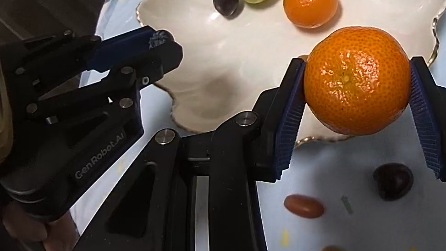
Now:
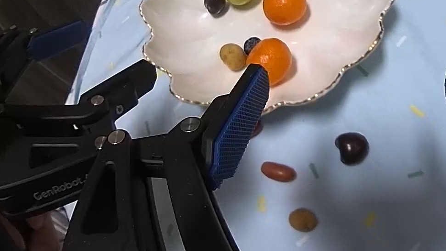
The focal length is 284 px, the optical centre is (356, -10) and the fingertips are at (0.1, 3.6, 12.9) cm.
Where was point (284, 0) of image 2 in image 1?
out of view
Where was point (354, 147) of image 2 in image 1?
[397, 181]
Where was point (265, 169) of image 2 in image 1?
[289, 204]
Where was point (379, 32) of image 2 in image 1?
[434, 44]
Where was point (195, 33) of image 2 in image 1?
[203, 36]
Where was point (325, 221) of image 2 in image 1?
out of view
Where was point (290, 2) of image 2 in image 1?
out of view
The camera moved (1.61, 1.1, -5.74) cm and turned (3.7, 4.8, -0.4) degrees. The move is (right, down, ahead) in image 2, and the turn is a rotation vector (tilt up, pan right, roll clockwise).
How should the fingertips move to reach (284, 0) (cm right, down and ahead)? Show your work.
Same point in image 1: out of view, so can't triangulate
Depth ≈ 28.6 cm
Right of the camera = (x − centre x) × depth / focal length = (284 − 356) × 28.6 / 284 = -7.3 cm
Down from the camera = (y − centre y) × depth / focal length = (0 − (-10)) × 28.6 / 284 = 1.0 cm
Offset = (right, down, depth) − fingertips = (-7.3, 1.0, 28.6) − (0.1, 3.6, 12.9) = (-7.4, -2.6, 15.7) cm
Between the fingers? no
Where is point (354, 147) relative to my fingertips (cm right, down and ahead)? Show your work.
Same point in image 1: (397, 181)
Lens distortion: too large to triangulate
Depth ≈ 21.3 cm
Right of the camera ≈ -0.2 cm
Down from the camera ≈ 13.2 cm
Offset = (right, down, depth) − fingertips = (-0.2, 13.2, 21.3) − (0.1, 3.6, 12.9) = (-0.3, 9.6, 8.4) cm
Between the fingers? no
